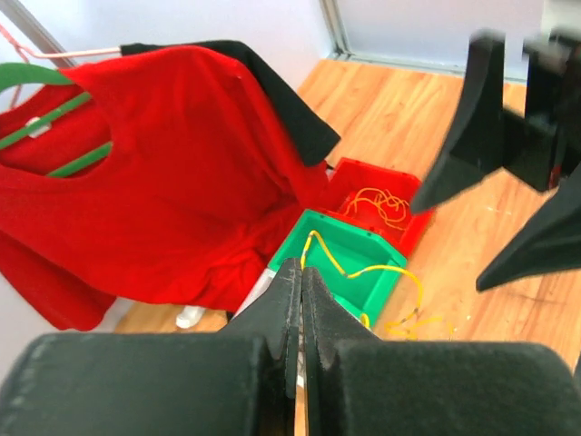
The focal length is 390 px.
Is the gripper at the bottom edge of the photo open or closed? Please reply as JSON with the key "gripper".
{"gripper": "closed"}
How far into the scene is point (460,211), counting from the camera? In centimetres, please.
65.1 cm
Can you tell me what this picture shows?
A robot's black gripper is seen over a wood-look surface with a red garment on a green hanger, a red bin and a green bin with yellow cord, and more black pointed fingers at the right.
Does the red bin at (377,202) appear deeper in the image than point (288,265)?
yes
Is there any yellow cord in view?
Yes, there is yellow cord in view.
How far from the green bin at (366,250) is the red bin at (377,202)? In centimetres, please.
10.8 cm
